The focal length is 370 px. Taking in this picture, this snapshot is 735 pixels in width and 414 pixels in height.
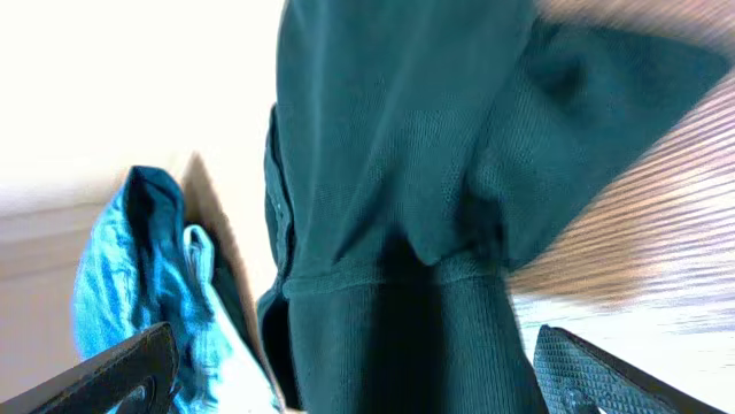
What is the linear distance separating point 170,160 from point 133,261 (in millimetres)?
162

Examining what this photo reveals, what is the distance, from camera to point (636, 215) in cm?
15.2

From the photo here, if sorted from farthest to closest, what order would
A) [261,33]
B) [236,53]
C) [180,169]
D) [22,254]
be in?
[22,254], [180,169], [236,53], [261,33]

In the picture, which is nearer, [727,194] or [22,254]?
[727,194]

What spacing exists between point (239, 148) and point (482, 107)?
27.4 centimetres

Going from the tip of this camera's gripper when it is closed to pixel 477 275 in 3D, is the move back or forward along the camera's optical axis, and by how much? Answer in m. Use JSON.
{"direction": "forward", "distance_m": 0.059}

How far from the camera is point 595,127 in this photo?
14.3cm

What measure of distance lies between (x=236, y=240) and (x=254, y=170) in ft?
0.315

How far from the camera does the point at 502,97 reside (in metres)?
0.148

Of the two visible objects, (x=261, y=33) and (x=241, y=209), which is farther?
(x=241, y=209)

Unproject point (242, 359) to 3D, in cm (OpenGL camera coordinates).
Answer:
(-13.0, -16.5, -39.8)

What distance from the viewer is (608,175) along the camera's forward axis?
15.2cm

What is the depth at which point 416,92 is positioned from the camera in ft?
0.507

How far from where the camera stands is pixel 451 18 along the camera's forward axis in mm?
150

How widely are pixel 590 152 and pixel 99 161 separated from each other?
715 mm

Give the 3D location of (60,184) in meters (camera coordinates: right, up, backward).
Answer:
(-0.522, 0.037, -0.634)

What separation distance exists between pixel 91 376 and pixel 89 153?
0.658 meters

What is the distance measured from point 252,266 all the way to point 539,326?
0.286 meters

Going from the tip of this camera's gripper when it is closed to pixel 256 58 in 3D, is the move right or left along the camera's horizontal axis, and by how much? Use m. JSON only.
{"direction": "left", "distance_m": 0.091}

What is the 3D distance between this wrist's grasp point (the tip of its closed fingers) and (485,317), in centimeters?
7.0

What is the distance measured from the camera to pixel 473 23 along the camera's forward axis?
0.488ft

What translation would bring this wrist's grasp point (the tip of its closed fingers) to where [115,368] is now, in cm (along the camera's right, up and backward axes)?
(-4.7, 0.4, 2.5)

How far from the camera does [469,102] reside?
0.148 meters

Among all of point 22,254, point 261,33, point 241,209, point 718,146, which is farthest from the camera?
point 22,254

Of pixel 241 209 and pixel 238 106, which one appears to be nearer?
pixel 238 106

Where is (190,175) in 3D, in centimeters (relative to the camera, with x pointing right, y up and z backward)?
(-21.3, 3.7, -45.5)

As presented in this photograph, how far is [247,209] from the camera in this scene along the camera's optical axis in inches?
14.69
